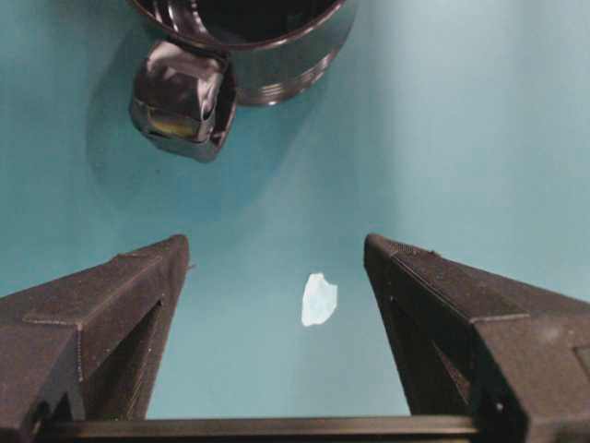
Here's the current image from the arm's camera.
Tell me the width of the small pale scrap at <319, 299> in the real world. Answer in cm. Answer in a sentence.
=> The breadth of the small pale scrap at <319, 299> is about 1.2 centimetres.
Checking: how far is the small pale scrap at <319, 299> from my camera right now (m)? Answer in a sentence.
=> The depth of the small pale scrap at <319, 299> is 0.203 metres.
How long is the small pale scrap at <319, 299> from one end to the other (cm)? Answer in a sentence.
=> Tip to tip, the small pale scrap at <319, 299> measures about 1.8 centimetres.
